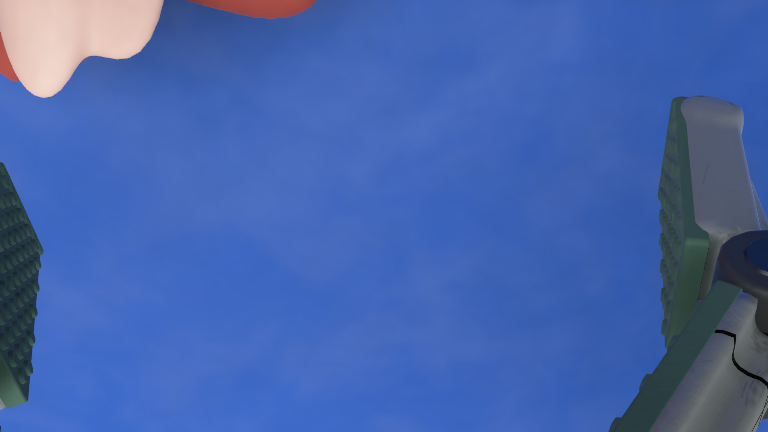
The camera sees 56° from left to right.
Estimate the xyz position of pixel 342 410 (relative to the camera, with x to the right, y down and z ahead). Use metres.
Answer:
(-0.021, 0.100, 0.373)

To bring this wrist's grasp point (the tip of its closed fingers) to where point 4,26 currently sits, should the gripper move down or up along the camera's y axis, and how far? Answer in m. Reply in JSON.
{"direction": "up", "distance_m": 0.043}

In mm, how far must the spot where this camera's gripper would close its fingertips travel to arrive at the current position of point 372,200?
142

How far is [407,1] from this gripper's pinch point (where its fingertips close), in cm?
11.7

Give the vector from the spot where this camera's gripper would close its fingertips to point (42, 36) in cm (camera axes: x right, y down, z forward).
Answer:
(-8.2, -3.9, 3.5)

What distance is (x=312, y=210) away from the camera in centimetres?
30.1

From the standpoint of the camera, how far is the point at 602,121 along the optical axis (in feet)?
0.923

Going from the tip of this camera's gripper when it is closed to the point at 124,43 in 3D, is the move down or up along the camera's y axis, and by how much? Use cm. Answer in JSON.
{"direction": "up", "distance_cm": 3.8}

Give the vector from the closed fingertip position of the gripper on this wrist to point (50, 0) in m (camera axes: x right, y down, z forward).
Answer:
(-0.078, -0.048, 0.031)

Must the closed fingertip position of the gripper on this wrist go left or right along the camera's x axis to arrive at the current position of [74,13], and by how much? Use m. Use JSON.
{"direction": "left", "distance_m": 0.072}

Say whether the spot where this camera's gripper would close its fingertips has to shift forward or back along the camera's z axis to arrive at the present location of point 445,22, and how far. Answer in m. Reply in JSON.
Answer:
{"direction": "forward", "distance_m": 0.099}

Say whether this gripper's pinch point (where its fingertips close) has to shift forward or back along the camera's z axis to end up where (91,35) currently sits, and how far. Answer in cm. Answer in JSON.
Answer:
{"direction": "forward", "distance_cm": 3.9}

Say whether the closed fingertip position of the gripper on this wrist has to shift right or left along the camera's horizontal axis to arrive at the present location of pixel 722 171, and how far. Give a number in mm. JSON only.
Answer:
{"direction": "right", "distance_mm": 67}

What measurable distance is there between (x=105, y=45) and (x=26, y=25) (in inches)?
0.79

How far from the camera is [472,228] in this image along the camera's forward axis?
30.9cm

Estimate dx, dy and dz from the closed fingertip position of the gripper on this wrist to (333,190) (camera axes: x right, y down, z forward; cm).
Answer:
(-1.1, -0.2, 13.8)

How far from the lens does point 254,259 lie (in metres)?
0.315

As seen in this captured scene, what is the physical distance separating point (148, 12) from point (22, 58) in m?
0.038

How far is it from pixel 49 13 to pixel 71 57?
1.3 centimetres

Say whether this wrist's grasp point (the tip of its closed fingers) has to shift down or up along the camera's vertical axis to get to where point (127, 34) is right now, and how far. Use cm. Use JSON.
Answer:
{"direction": "up", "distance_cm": 4.1}
